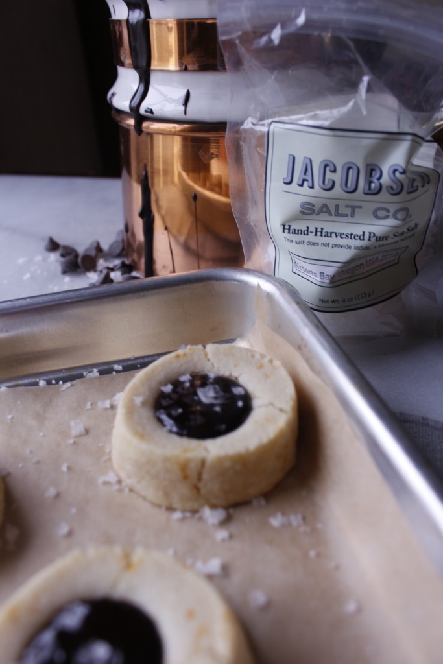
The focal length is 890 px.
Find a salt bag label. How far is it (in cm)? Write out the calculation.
Pixel: (346, 213)
Endpoints: (327, 129), (367, 305)
Span in the image = sqrt((367 - 327)^2 + (305 - 129)^2) = 180 px
True span: about 8.0 cm
Distance from the camera = focal length * true span / span in the image = 890 * 8.0 / 180 = 39.6 cm
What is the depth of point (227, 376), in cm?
36.2
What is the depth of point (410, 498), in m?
0.297
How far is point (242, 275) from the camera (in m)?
0.397
